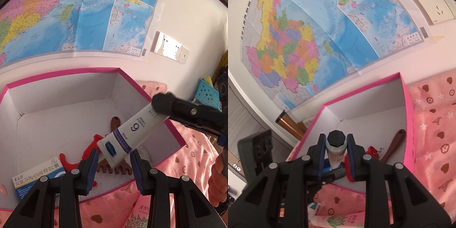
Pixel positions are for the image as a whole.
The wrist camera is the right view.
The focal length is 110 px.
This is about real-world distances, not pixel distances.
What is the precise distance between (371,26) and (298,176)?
29.2 cm

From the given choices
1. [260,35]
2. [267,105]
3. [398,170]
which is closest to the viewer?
[398,170]

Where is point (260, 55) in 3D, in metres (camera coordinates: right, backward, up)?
(-0.435, -0.393, 0.311)

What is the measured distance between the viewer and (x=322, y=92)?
42.4 centimetres

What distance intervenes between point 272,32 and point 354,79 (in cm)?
37.9

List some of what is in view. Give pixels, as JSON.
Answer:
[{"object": "bedspread", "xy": [445, 131]}, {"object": "box", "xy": [408, 105]}, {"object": "pink-and-green tube", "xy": [338, 219]}]

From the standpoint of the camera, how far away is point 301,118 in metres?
0.692

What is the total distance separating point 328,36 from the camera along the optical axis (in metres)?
0.239

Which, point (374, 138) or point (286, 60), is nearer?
point (374, 138)

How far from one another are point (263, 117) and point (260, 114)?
7.2cm

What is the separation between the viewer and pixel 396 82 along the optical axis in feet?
0.748

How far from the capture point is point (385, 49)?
0.217m

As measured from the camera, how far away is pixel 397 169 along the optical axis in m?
0.065

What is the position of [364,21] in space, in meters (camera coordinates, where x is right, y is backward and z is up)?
(0.058, -0.180, 0.213)

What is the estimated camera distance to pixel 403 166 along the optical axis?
0.066 m

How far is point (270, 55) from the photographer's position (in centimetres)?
37.1

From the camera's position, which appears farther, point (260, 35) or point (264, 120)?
point (264, 120)

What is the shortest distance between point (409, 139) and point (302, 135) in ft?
1.846
